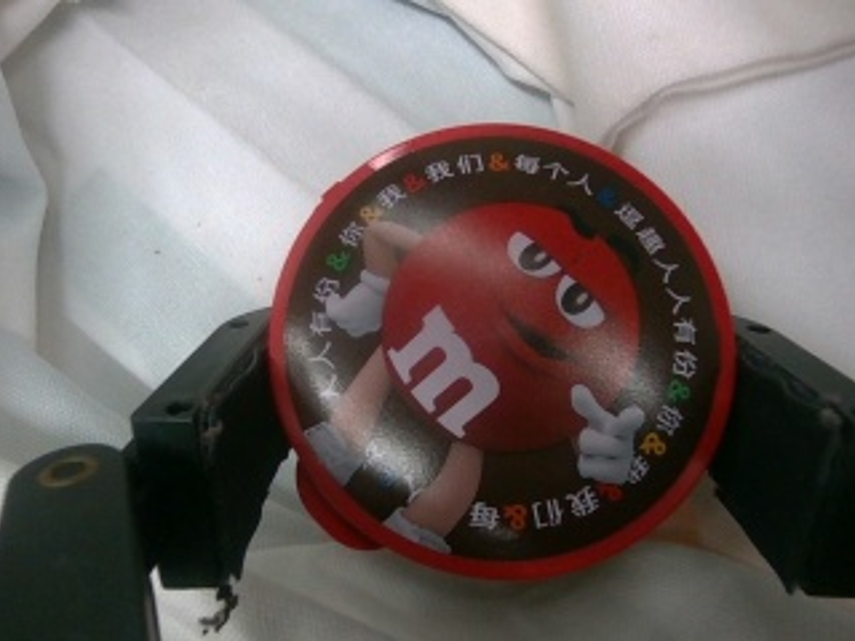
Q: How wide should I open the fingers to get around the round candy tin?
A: around 6.5 centimetres
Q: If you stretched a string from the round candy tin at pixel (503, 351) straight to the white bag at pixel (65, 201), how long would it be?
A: around 14.7 centimetres
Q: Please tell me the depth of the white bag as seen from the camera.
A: around 16.5 centimetres
